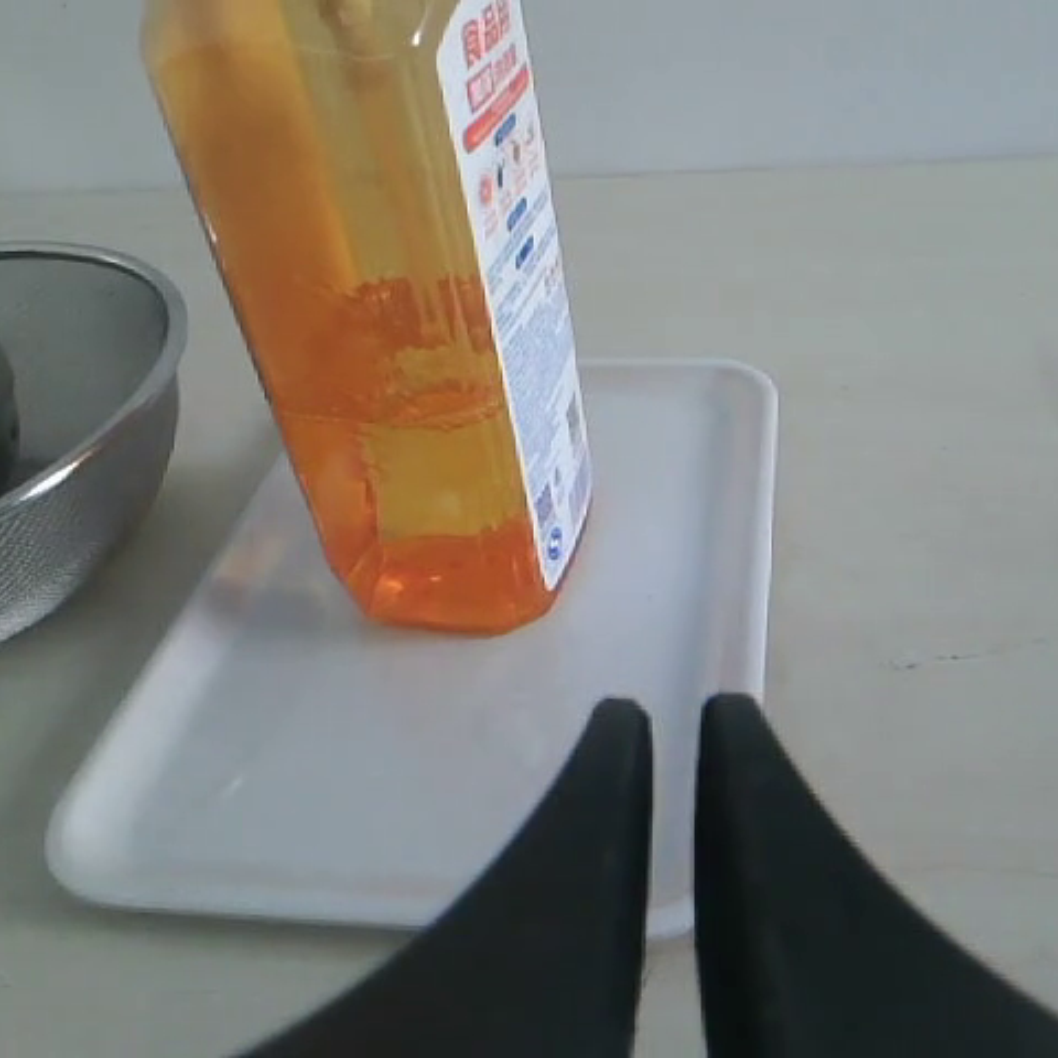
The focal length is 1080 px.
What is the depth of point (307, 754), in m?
0.33
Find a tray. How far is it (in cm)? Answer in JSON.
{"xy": [353, 799], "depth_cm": 31.9}
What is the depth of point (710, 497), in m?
0.42
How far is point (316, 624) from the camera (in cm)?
37.6
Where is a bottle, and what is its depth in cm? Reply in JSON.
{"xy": [358, 137], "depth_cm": 26.0}
